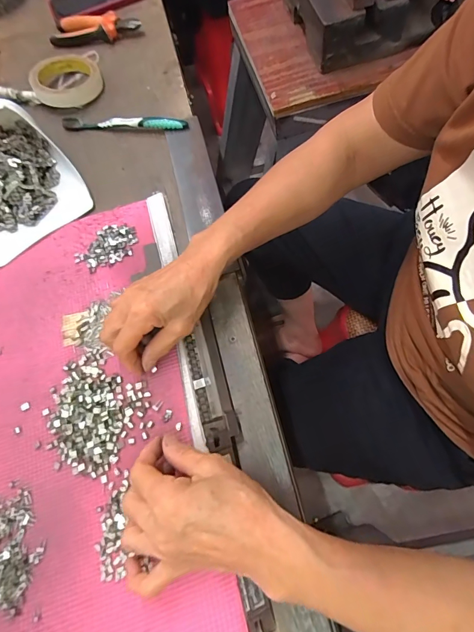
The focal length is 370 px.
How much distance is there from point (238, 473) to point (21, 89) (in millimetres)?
614

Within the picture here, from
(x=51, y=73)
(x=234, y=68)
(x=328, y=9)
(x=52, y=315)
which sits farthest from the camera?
(x=234, y=68)

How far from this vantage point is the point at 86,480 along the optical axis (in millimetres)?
373

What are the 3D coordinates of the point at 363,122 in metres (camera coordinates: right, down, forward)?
(0.127, -0.195, 0.345)

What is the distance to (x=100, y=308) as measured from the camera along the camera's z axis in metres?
0.42

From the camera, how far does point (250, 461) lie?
0.37m

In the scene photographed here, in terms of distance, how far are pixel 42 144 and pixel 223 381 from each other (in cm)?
40.2

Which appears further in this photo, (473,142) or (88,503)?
(88,503)

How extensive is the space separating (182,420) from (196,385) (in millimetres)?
35

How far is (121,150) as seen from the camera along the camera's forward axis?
504mm

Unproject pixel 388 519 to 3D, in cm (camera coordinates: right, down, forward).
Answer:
(36.7, 48.0, 95.0)

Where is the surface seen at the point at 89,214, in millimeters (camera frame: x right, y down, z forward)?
(-185, -131, 464)

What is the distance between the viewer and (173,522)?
28.3 centimetres

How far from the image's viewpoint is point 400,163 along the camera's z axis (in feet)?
1.22

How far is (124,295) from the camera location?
34.6 cm

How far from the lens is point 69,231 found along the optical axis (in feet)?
1.50

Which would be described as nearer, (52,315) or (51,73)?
(52,315)

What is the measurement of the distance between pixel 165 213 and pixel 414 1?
1.601 feet

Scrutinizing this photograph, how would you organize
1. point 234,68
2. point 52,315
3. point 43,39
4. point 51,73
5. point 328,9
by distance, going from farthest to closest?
point 234,68 → point 43,39 → point 51,73 → point 328,9 → point 52,315

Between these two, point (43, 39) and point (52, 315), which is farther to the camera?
point (43, 39)

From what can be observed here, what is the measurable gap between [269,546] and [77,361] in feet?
0.83

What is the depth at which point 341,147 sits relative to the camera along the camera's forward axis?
1.182 feet

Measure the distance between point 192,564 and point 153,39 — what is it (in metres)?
0.69
